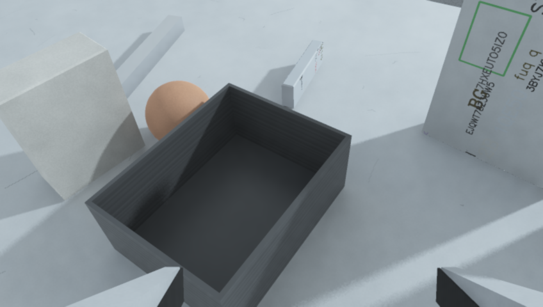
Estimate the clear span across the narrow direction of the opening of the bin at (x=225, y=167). 73 mm
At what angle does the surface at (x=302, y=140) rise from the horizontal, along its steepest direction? 90 degrees
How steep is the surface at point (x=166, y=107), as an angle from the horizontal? 36 degrees
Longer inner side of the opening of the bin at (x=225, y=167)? 95 mm
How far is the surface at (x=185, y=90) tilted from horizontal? 22 degrees
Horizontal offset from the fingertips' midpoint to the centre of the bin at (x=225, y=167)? 76 mm
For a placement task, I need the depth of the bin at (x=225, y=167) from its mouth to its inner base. 38 mm
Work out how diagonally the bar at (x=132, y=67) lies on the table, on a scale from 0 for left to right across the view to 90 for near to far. 72 degrees
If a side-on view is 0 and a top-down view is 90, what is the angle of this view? 48 degrees
